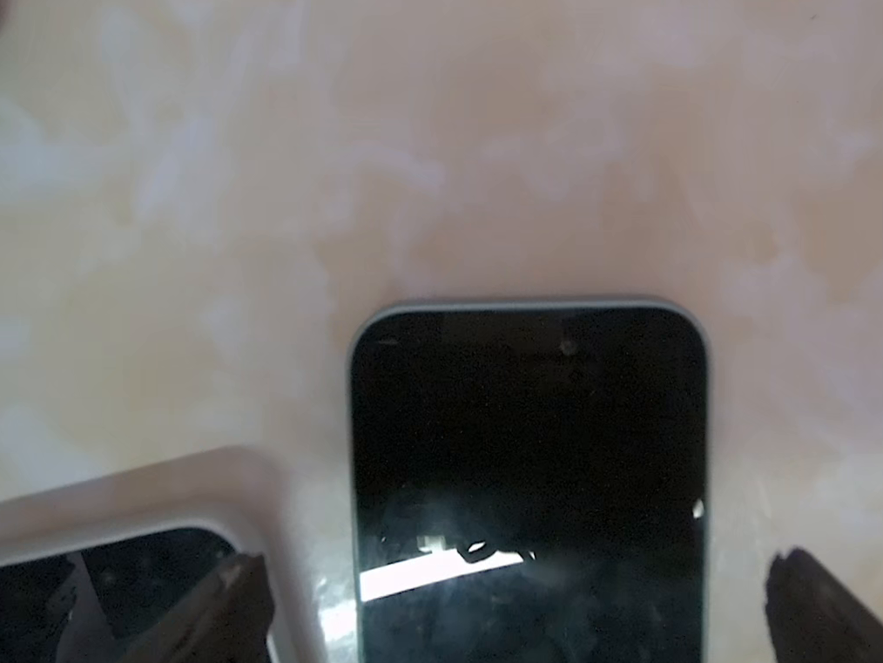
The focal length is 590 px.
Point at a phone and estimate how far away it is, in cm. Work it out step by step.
Position in the image: (529, 416)
Opposite edges: (355, 537), (705, 537)
Span in pixels = 705 − 355 = 350 px
Physical span ≈ 7.4 cm
Distance = focal length × physical span / span in pixels = 590 × 7.4 / 350 = 12.5 cm
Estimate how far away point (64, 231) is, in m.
0.118
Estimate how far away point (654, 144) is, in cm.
12.2
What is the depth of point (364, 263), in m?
0.121
